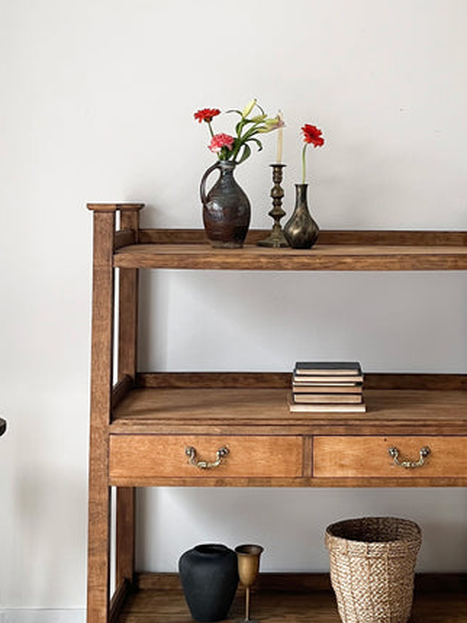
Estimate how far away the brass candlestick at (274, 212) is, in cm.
282.0
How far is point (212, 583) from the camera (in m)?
2.736
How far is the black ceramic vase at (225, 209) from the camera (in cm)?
267.2
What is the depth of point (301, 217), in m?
2.676
